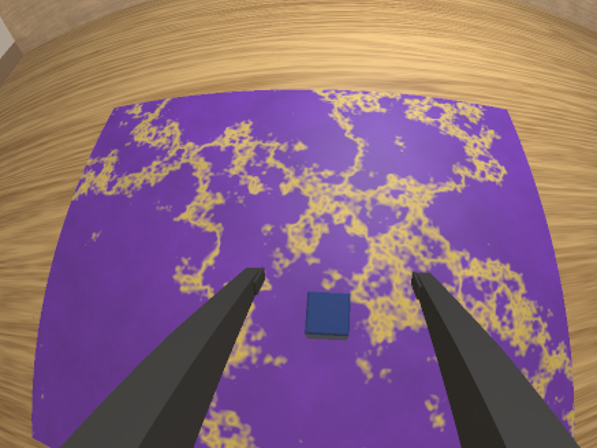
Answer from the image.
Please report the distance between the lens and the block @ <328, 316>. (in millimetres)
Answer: 222mm
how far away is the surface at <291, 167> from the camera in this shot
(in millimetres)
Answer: 323mm
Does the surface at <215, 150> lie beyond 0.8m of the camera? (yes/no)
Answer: No
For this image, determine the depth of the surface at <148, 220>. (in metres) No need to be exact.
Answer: 0.31m
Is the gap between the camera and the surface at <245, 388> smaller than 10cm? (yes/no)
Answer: No
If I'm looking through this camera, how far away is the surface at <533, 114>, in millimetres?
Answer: 352mm
